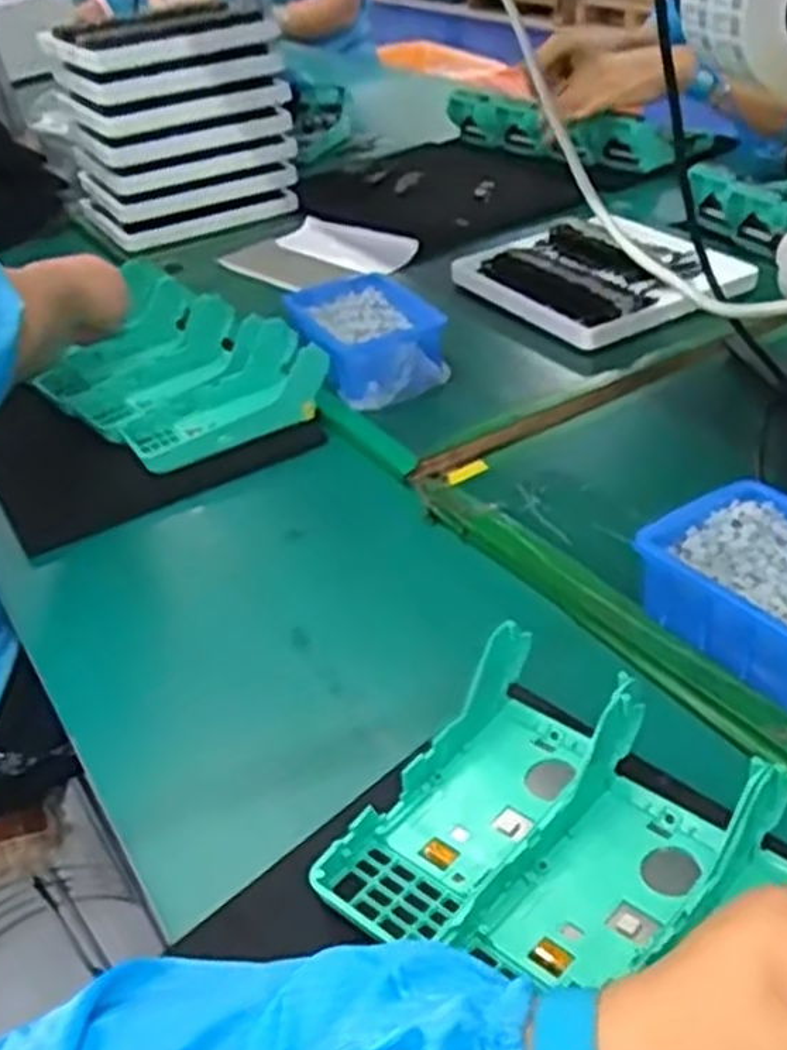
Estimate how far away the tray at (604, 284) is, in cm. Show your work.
Opposite edges: (451, 263), (758, 275)
Actual span ≈ 30.2 cm
Span in the image = √((758 − 451)² + (275 − 263)²) = 307 px
Focal length ≈ 960 px
Depth = focal length × actual span / span in the image = 960 × 30.2 / 307 = 94.4 cm
